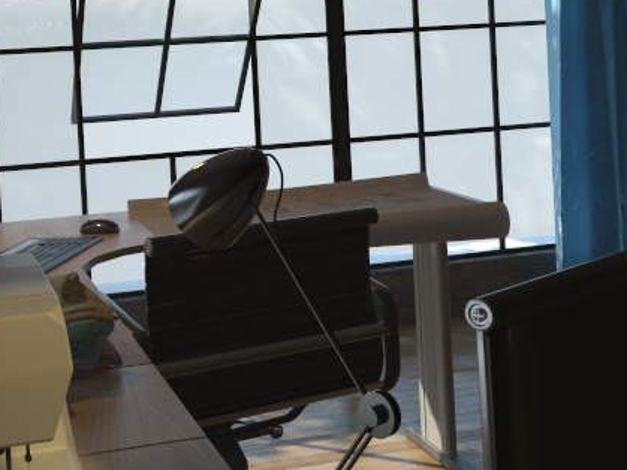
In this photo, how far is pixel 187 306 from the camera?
2513 millimetres

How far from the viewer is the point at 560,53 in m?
5.24

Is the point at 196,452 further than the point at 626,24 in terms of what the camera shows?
No

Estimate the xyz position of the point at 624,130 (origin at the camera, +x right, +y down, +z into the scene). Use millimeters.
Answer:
(1246, -414, 5257)

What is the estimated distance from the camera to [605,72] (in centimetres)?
520

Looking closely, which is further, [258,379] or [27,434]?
[258,379]

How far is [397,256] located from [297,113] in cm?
319

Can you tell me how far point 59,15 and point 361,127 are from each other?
514 cm

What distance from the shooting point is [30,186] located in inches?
693

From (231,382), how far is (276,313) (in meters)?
0.16

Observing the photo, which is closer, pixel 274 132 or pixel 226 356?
pixel 226 356

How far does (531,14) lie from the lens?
16.0 metres

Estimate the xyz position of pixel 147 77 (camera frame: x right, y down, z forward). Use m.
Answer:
(-2.26, -2.14, 17.87)

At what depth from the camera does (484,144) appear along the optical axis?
15.1 meters

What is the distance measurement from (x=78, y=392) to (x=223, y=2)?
622 inches

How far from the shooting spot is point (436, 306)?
364 cm

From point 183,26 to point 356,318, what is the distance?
15.3m

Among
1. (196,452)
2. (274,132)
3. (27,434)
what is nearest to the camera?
(27,434)

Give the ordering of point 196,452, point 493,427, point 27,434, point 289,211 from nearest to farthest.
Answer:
point 493,427, point 27,434, point 196,452, point 289,211

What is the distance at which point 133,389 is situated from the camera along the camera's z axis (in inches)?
74.5

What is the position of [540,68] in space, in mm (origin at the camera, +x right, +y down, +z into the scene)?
(2707, -1973, 15549)

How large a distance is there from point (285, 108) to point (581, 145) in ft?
38.5

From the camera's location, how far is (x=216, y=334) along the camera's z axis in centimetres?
254
